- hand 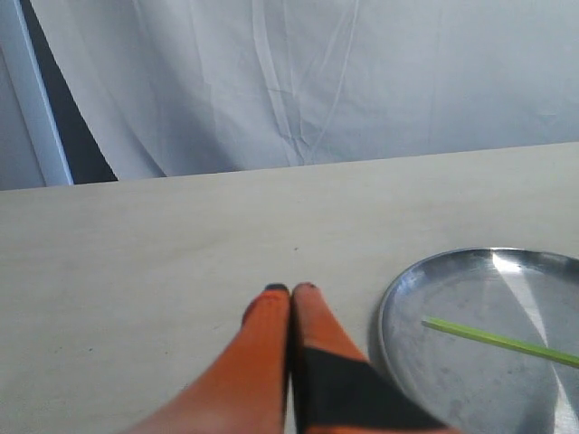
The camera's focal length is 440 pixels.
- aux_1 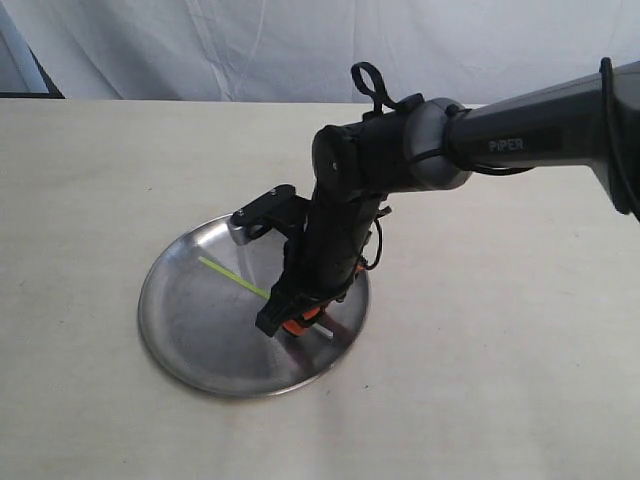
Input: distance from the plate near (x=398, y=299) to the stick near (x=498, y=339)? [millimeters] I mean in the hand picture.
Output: 80 mm
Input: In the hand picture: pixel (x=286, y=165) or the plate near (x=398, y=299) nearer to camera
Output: the plate near (x=398, y=299)
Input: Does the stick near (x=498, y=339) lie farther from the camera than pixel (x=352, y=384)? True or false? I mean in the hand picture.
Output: true
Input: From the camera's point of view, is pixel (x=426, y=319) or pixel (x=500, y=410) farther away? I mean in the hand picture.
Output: pixel (x=426, y=319)
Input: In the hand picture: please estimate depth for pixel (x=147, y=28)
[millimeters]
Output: 677 mm
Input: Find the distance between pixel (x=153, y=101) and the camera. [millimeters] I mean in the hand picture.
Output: 730 mm
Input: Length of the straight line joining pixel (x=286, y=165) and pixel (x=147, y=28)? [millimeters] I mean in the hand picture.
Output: 312 mm
